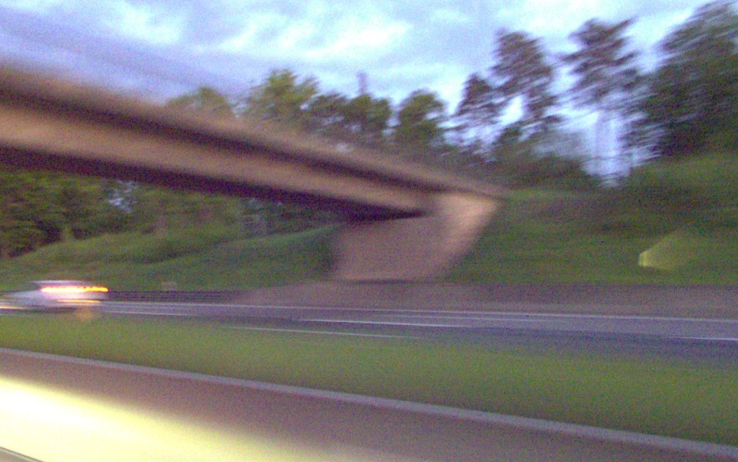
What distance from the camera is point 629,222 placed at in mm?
30659

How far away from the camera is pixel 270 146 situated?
2219 cm

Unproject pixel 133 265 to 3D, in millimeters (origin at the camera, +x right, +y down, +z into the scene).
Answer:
(-19062, 2717, 51674)

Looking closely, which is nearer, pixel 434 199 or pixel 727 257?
pixel 727 257

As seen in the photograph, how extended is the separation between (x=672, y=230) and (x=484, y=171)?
9.81m

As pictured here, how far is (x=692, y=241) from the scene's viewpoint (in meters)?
28.6

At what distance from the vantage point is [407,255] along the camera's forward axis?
109 ft

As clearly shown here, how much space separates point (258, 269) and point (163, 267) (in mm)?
10570

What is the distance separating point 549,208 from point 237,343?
30.4 m

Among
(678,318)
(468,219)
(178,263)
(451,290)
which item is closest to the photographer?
(678,318)

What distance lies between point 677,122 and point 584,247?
4445 centimetres

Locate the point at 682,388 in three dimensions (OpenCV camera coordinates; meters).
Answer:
(1.49, 0.74, 3.32)

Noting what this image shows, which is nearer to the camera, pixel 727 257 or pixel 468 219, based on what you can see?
pixel 727 257

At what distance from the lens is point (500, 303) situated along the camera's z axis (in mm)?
28877

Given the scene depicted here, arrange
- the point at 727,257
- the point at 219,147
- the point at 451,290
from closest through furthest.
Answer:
the point at 219,147
the point at 727,257
the point at 451,290

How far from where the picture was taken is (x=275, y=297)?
36003 mm

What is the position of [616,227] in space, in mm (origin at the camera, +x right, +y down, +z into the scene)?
(11066, -107, 31289)

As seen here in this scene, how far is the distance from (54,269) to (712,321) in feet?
179

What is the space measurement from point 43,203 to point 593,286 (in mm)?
59974

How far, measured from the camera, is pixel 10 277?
2456 inches

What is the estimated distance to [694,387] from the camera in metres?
3.36

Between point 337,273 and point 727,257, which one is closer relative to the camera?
point 727,257

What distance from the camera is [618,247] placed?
29.8 meters
